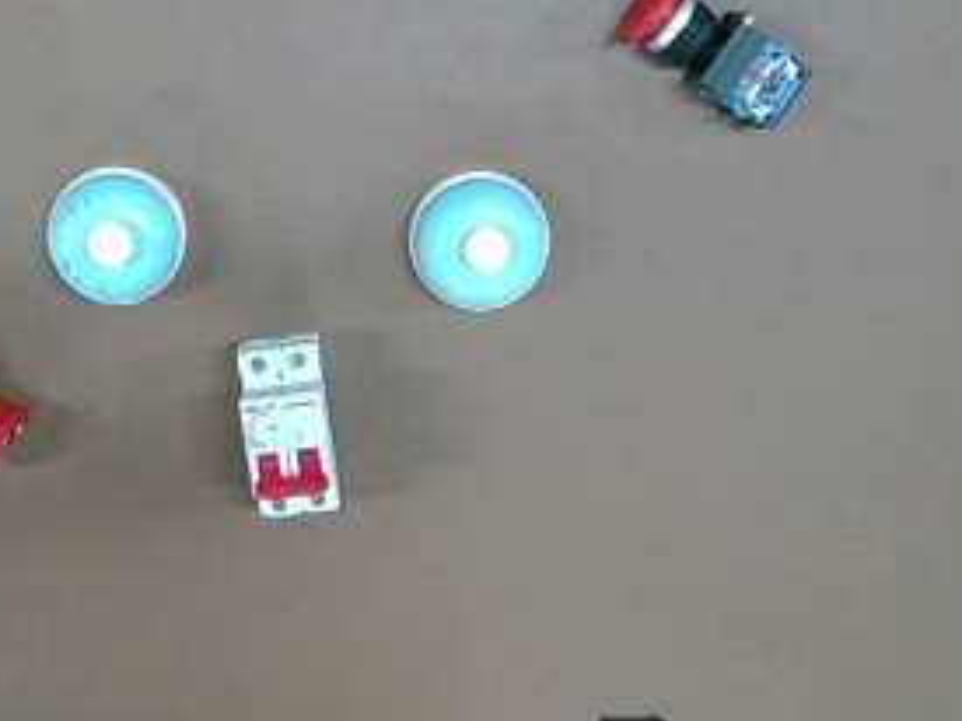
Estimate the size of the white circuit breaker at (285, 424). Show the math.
Physical span ≈ 7.5 cm
Edge pixels: (274, 341), (298, 511)
Span in the image = √((298 − 274)² + (511 − 341)²) = 172 px
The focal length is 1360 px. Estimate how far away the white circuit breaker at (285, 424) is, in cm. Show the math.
Depth = focal length × physical span ÷ span in the image = 1360 × 7.5 ÷ 172 = 59.3 cm
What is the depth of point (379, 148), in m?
0.629
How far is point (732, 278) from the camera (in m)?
0.628
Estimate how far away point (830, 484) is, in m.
0.639
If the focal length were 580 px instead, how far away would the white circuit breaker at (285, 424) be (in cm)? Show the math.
Depth = focal length × physical span ÷ span in the image = 580 × 7.5 ÷ 172 = 25.3 cm
